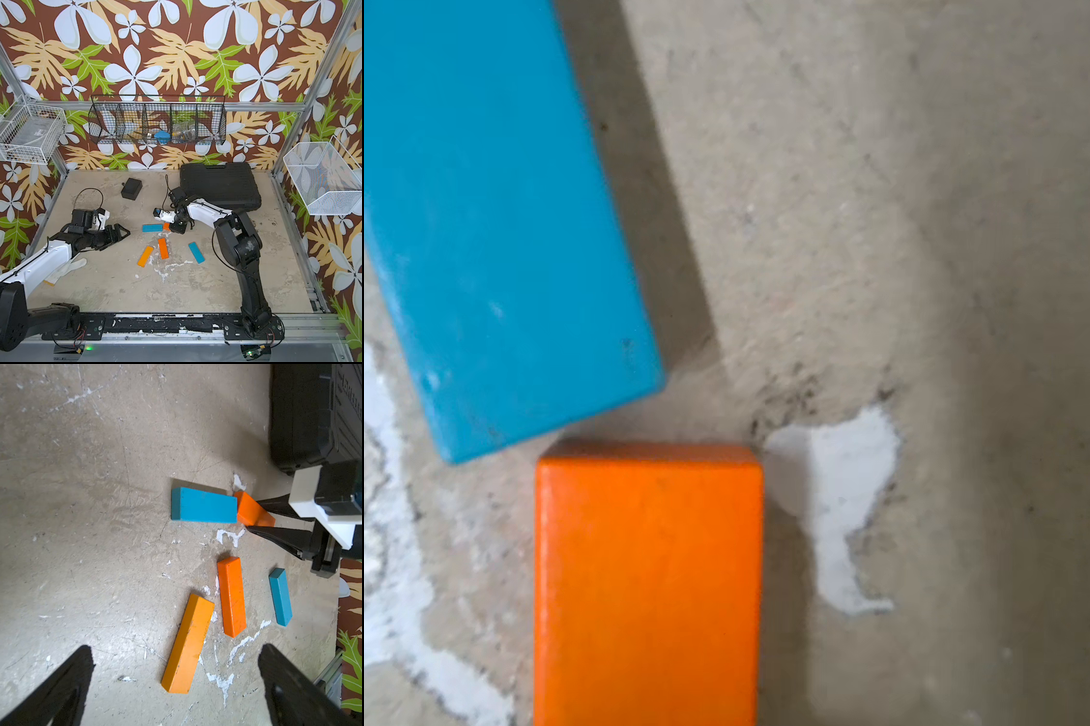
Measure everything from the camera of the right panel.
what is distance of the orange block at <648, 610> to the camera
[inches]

approx. 3 inches

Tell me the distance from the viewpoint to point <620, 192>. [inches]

approx. 4 inches

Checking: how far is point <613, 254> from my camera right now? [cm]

approx. 8 centimeters

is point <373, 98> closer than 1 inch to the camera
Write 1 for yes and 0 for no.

0

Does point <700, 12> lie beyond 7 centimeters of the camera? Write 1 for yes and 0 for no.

1

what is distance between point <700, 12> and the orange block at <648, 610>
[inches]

approx. 3 inches

